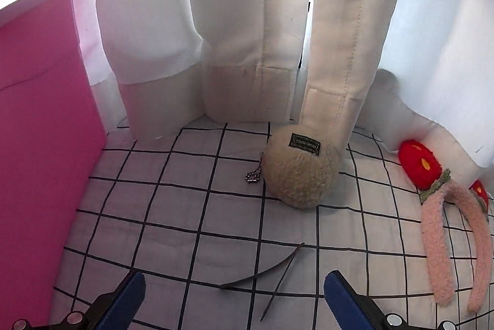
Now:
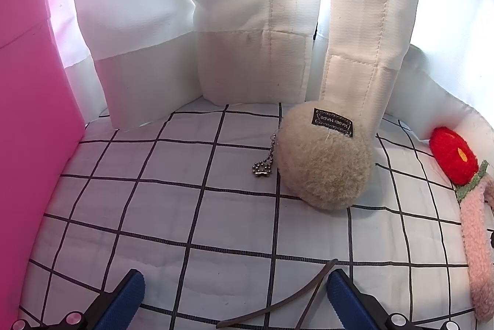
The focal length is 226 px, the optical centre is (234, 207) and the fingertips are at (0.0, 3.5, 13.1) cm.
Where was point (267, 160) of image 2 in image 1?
[256, 170]
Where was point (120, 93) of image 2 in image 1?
[139, 112]
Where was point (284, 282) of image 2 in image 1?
[266, 258]
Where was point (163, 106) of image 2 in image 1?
[174, 122]
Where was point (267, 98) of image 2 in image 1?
[259, 119]
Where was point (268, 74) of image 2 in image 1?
[260, 100]
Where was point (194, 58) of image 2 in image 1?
[200, 84]
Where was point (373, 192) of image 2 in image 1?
[338, 195]
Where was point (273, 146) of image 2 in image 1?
[261, 160]
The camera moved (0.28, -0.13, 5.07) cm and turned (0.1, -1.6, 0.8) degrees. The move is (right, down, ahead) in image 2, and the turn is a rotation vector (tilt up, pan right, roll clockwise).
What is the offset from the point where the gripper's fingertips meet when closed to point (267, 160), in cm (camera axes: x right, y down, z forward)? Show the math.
In image 1: (256, 170)
Lens distortion: small
With the camera's turn undone = (256, 170) rotated by (-0.1, 1.6, -0.8) degrees = (262, 170)
Shift in y = 170 − 160 = 10 px
Pixels from centre = 170 − 207 = -37 px
Depth = (focal length × move down − pixels from centre × move ahead) / shift = (226 × (-0.13) − (-37) × 5.07) / 10 = (-29.38 − (-187.59)) / 10 = 158.21 / 10 = 15.8 cm
Right of the camera = (x − centre x) × depth / focal length = (267 − 234) × 15.8 / 226 = 2.3 cm
Down from the camera = (y − centre y) × depth / focal length = (160 − 207) × 15.8 / 226 = -3.3 cm
From the fingertips = (right, down, depth) − fingertips = (2.3, -3.3, 15.8) − (0.0, 3.5, 13.1) = (2.3, -6.8, 2.7) cm
Between the fingers? no
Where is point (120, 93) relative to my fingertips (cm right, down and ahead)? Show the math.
In image 1: (139, 112)
Lens distortion: too large to triangulate
Estimated depth ≈ 14.8 cm
Right of the camera ≈ -9.2 cm
Down from the camera ≈ -9.1 cm
From the fingertips = (right, down, depth) − fingertips = (-9.2, -9.1, 14.8) − (0.0, 3.5, 13.1) = (-9.2, -12.6, 1.7) cm
Between the fingers? no
